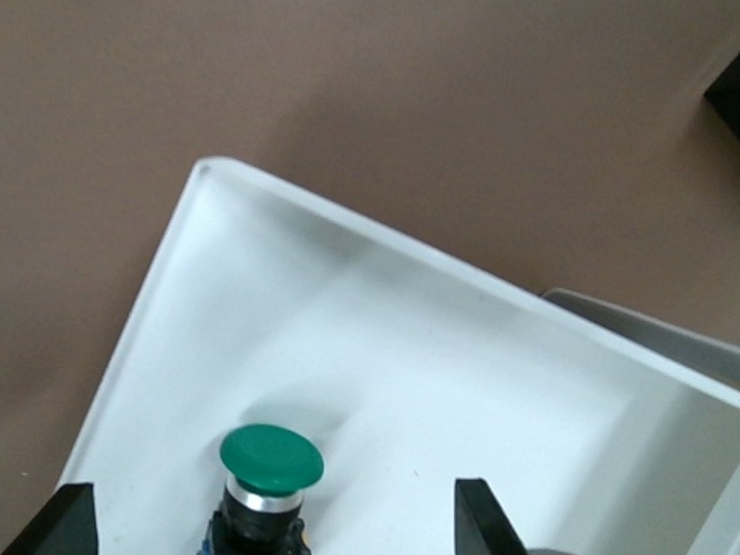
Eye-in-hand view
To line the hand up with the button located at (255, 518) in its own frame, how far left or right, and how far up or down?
left: 10 millimetres, down: 33 millimetres
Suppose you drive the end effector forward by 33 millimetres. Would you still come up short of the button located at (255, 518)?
yes
